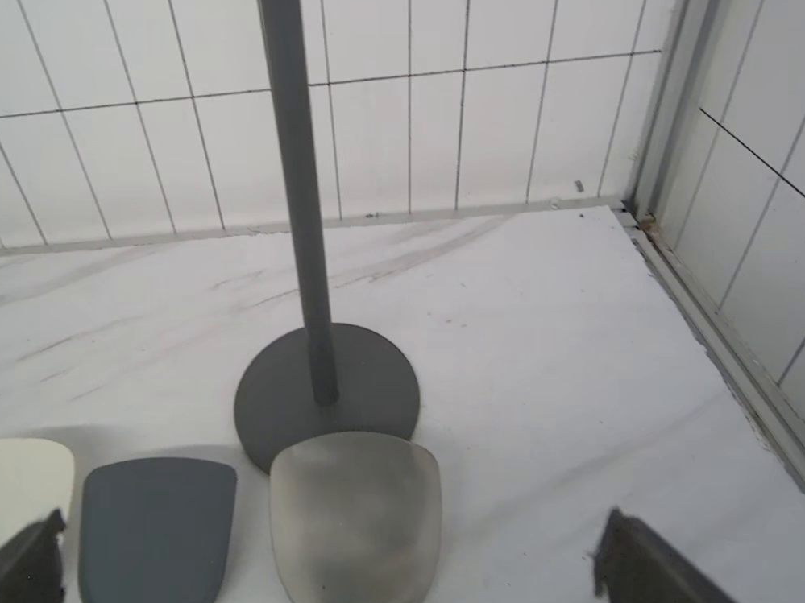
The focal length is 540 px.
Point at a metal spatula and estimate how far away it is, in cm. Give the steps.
Location: (352, 483)
Edge pixels: (281, 579), (433, 579)
Size in pixels = 433 - 281 = 152 px
Real size: about 8.6 cm
Depth = focal length * real size / size in pixels = 540 * 8.6 / 152 = 30.6 cm
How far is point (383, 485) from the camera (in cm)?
32.3
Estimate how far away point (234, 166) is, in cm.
57.5
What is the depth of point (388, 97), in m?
0.53
